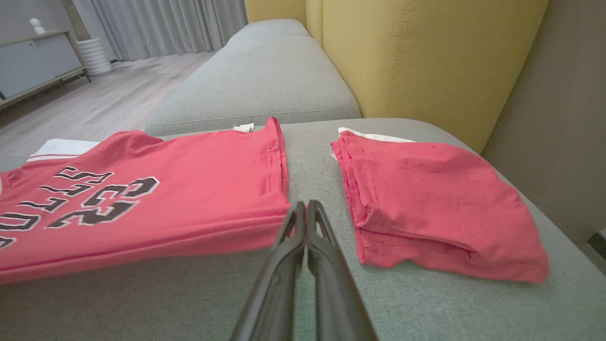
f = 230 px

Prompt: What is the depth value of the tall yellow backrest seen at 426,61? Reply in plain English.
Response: Somewhere near 44.3 cm.

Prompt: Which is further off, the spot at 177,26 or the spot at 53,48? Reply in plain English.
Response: The spot at 177,26, by depth.

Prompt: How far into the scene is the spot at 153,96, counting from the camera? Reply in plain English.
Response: Looks like 178.1 cm.

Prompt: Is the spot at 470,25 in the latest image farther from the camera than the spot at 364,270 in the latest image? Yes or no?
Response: yes

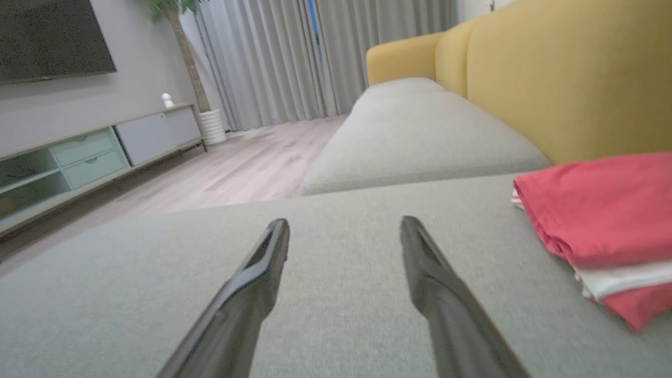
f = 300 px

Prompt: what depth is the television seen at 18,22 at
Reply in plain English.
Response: About 179.1 cm from the camera.

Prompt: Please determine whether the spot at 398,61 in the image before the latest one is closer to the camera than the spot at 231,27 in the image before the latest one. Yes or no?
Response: yes

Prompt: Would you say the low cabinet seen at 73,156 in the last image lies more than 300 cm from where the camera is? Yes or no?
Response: no

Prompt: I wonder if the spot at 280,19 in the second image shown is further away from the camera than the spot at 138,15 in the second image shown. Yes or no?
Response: yes

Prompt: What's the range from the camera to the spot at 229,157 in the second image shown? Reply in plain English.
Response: I'd estimate 270.2 cm.

